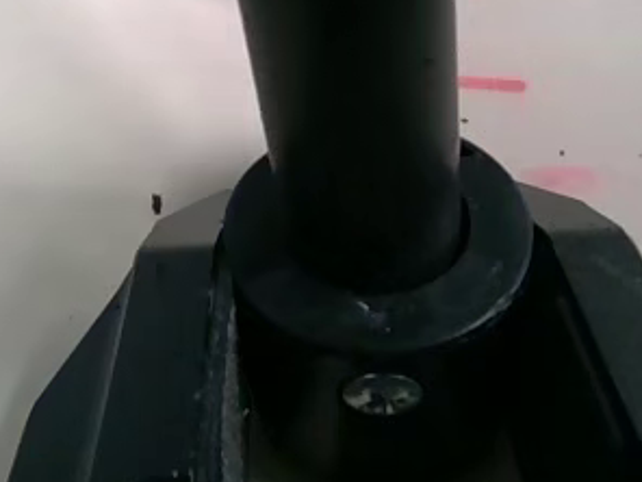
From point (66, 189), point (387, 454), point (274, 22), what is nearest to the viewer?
point (274, 22)

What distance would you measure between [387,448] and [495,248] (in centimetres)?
2.1

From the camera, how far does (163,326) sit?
2.67 inches

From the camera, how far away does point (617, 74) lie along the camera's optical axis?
126mm

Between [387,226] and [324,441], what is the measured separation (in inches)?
0.93

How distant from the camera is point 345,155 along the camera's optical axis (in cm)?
6.6

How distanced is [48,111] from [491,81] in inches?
2.60

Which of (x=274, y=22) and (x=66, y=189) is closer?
(x=274, y=22)

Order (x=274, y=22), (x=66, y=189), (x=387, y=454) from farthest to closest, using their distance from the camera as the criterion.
(x=66, y=189) > (x=387, y=454) > (x=274, y=22)

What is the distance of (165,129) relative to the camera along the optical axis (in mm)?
121

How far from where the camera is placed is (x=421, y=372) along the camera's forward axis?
0.238 feet

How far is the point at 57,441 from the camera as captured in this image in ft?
0.21

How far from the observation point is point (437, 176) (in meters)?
0.07

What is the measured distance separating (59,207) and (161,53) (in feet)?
0.10

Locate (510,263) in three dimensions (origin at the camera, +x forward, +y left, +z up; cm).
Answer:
(7.4, -1.6, -0.2)

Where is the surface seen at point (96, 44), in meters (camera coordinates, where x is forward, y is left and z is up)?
(0.133, 0.036, 0.031)

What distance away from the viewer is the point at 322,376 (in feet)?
0.24

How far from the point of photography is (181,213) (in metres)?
0.08

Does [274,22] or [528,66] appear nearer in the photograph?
[274,22]

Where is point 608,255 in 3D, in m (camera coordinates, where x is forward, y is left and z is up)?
(0.074, -0.024, -0.001)

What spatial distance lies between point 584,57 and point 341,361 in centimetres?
7.8
